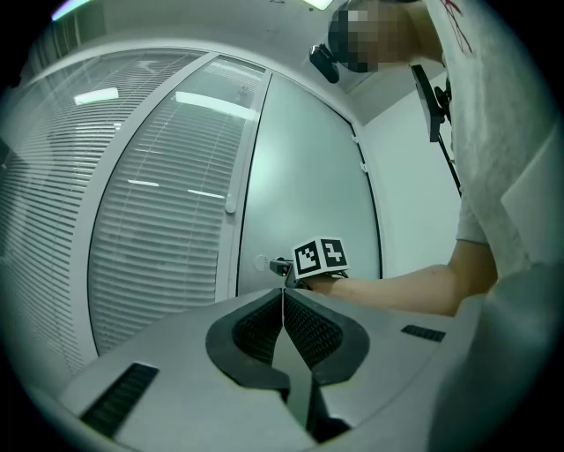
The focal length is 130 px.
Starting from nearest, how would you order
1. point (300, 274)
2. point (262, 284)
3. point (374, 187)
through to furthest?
point (300, 274)
point (262, 284)
point (374, 187)

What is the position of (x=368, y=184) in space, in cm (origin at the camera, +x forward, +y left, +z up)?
(85.7, -64.1, 29.6)

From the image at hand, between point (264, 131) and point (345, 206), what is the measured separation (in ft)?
1.708

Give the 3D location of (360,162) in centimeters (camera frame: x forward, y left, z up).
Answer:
(88.5, -61.0, 48.1)

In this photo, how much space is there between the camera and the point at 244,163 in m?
0.414

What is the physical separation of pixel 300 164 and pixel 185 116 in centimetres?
51.3

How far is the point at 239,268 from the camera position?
354mm

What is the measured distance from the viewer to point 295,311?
0.087 metres

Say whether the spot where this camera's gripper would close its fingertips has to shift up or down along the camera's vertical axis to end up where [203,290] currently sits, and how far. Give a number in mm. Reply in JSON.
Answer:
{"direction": "down", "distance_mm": 116}

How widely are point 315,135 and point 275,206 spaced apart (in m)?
0.539

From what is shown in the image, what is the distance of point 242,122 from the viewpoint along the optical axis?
1.482 feet

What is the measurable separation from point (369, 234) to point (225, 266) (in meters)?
0.786

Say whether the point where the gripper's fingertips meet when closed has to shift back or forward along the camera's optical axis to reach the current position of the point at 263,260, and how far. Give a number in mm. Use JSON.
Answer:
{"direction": "forward", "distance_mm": 287}

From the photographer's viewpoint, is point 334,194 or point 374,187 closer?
point 334,194

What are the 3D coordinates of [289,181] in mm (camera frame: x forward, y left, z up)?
(506, -30, 171)

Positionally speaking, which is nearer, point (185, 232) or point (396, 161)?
point (185, 232)

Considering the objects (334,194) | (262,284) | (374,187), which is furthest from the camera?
(374,187)

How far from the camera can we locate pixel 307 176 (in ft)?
1.839

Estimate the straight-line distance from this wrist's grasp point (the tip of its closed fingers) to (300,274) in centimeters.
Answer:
13.7

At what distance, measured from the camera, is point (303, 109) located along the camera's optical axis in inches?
27.05

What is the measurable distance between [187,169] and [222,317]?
1.423 ft

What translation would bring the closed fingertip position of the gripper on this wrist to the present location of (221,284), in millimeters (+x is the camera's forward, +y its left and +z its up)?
(203, 164, -102)

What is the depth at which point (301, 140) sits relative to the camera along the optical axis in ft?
1.962

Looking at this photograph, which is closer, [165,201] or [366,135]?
[165,201]

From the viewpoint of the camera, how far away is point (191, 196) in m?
0.331

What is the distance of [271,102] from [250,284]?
861 millimetres

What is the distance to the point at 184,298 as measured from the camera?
269mm
